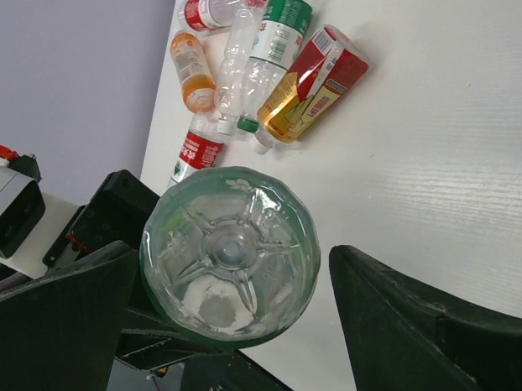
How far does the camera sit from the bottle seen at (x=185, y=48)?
69.5 centimetres.
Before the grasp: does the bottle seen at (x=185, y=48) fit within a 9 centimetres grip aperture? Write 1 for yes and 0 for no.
1
